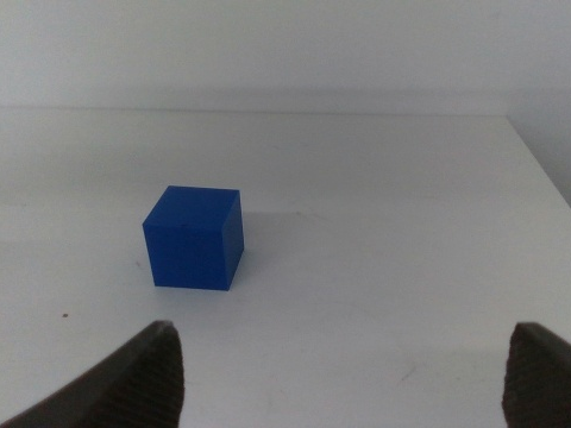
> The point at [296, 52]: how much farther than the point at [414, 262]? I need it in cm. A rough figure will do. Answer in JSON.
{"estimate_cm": 22}
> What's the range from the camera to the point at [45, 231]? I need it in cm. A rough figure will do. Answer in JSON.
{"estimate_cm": 43}
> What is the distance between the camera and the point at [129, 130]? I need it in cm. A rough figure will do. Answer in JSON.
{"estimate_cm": 60}
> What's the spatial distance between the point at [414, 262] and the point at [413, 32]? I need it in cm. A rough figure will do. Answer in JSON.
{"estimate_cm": 31}
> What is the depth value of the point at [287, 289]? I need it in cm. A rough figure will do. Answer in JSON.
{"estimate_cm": 36}
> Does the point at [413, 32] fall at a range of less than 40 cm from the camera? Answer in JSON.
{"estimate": false}
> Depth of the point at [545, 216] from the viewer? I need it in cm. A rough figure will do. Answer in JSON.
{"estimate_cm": 44}
